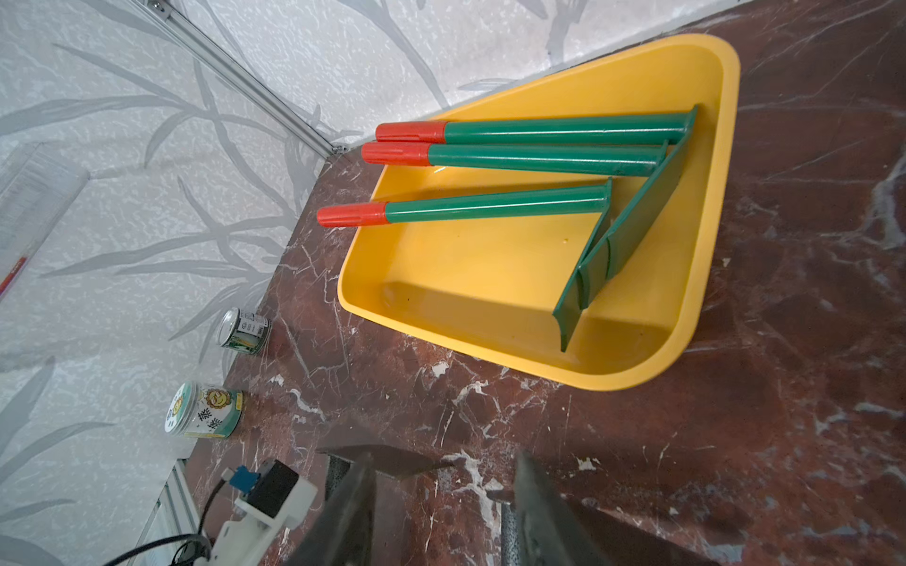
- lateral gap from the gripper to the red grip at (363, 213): 9.8 centimetres to the left
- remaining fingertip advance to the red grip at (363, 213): 31.2 centimetres
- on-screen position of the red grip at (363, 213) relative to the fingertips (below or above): above
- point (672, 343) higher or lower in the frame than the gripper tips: higher
